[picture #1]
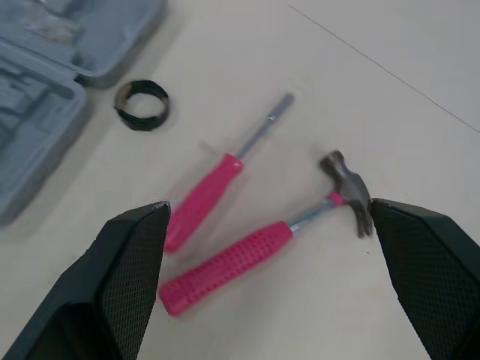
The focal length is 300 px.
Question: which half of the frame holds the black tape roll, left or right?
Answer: Left.

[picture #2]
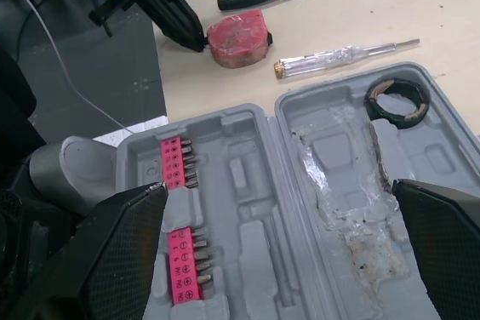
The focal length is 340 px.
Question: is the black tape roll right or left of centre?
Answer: Right.

